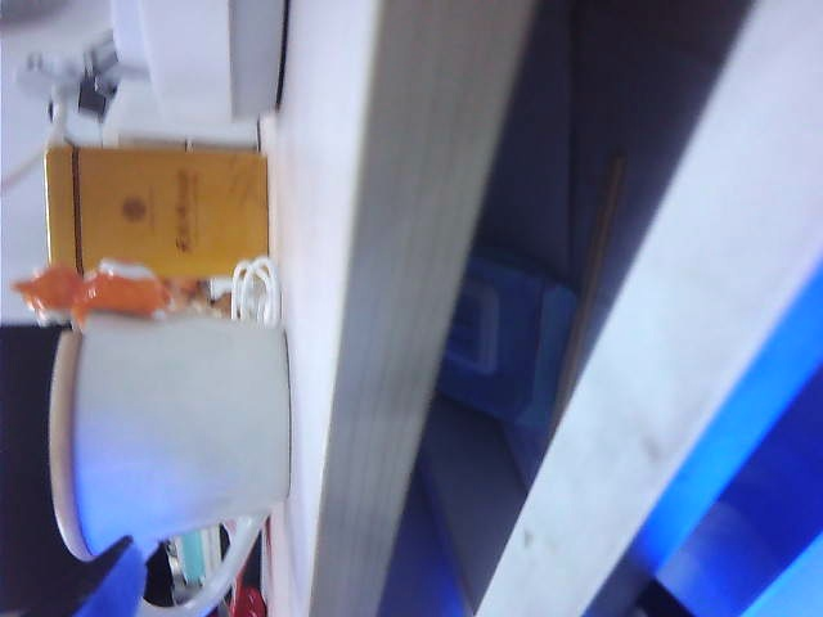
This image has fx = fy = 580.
- How far is the mug at pixel <174, 437> from where the fingertips are?
- 14.2 cm.
- Can you tell me the distance from the gripper's fingers to the yellow box at pixel <156, 211>?
- 33.7 cm.
